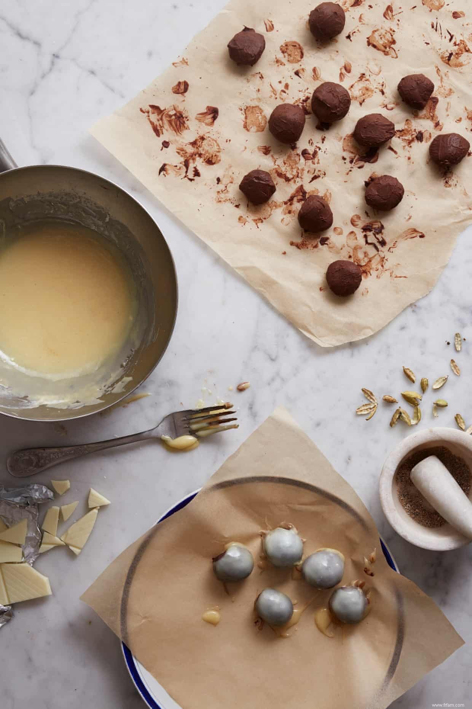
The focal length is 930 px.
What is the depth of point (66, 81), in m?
0.772
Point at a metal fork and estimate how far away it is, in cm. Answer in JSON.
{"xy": [165, 427], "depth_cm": 75.2}
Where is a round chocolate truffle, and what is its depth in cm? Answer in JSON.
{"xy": [373, 130], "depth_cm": 75.7}
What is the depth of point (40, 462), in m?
0.748
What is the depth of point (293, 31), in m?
0.775
